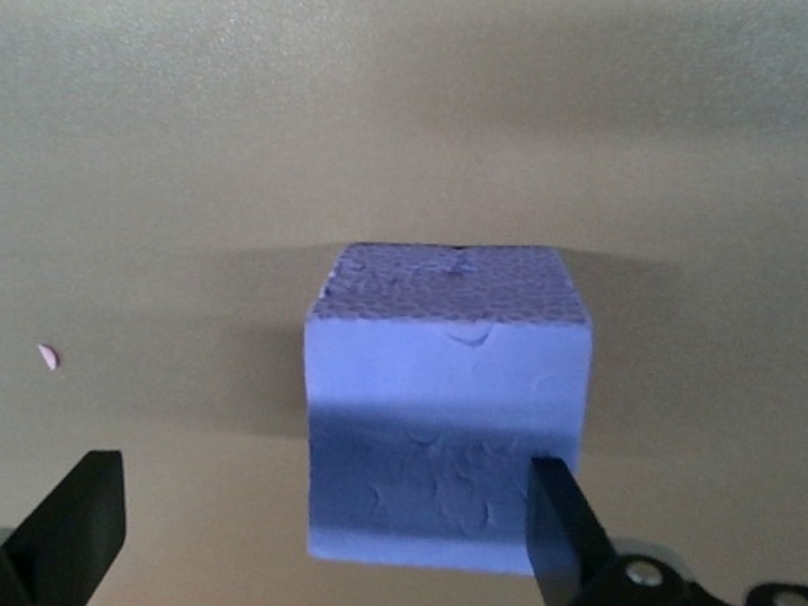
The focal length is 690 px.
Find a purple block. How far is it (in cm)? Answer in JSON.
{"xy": [448, 356], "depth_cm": 14.2}
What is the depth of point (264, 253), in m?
0.20
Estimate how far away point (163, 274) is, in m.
0.21
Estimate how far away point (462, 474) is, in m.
0.15
